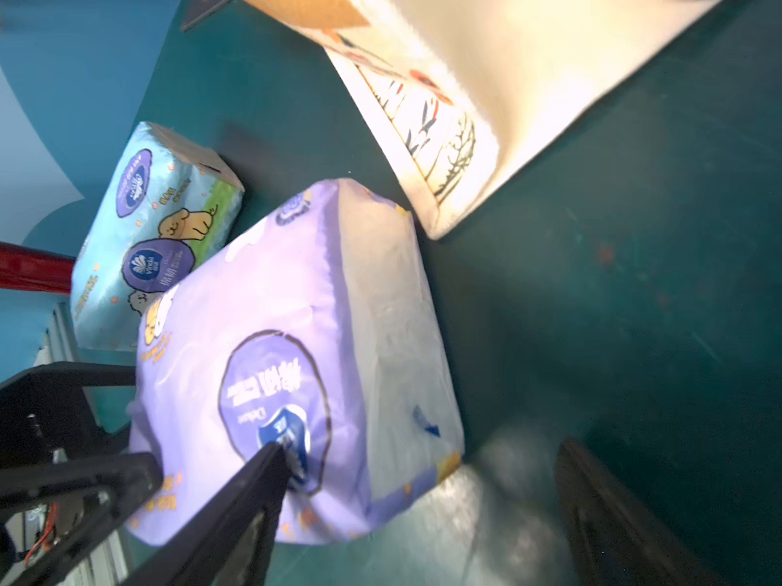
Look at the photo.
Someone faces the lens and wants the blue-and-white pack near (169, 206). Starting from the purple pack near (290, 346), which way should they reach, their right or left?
Right.
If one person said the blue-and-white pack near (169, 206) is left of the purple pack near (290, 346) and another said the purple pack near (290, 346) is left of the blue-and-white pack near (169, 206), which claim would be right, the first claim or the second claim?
The first claim.
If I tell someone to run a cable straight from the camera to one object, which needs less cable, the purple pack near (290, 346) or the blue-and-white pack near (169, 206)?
The purple pack.
